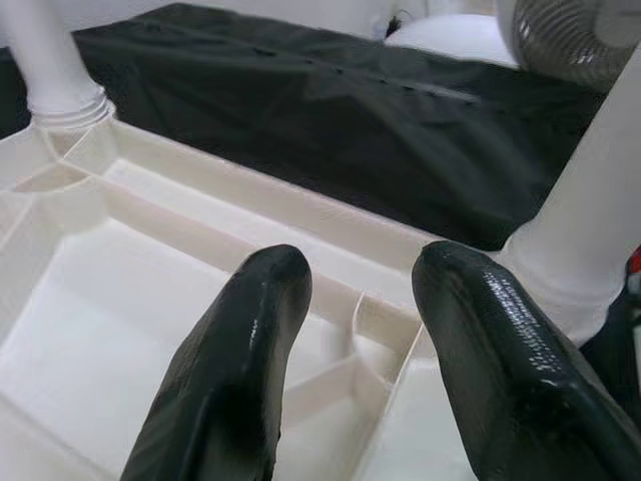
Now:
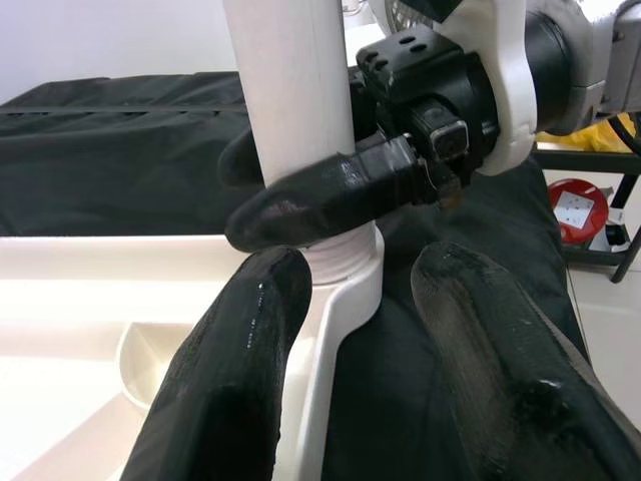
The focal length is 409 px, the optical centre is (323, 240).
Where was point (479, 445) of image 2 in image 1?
on the gripper
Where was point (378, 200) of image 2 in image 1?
moved
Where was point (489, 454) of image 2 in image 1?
on the gripper
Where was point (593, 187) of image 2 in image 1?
out of view
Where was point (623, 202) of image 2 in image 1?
out of view
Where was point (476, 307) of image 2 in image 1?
on the gripper
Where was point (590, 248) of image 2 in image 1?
out of view
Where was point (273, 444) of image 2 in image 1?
on the gripper
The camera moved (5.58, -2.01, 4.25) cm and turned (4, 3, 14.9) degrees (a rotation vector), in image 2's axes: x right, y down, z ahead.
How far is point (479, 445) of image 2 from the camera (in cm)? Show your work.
Match in image 1: it moves with the camera, so can't triangulate
Depth ≈ 6.5 cm
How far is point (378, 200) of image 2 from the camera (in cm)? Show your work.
Match in image 1: it moved, so can't triangulate
Depth ≈ 14.4 cm
